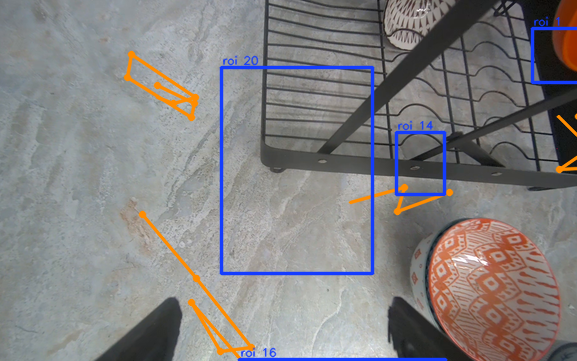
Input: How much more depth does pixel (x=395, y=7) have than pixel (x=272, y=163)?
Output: ~0.064 m.
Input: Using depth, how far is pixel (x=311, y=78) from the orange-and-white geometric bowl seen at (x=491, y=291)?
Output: ~0.300 m.
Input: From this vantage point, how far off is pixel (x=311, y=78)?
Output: ~0.278 m.
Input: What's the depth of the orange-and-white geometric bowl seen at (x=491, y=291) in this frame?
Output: ~0.227 m.
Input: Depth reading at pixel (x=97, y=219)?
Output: ~0.206 m.
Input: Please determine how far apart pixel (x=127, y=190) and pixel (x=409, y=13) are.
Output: ~0.392 m.
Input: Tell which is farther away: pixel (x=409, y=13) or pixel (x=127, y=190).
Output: Pixel (x=409, y=13).
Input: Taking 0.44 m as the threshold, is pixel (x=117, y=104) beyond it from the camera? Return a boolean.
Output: False
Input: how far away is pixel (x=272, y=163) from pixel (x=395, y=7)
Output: ~0.251 m.
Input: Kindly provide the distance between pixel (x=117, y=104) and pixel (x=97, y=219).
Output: ~0.115 m.
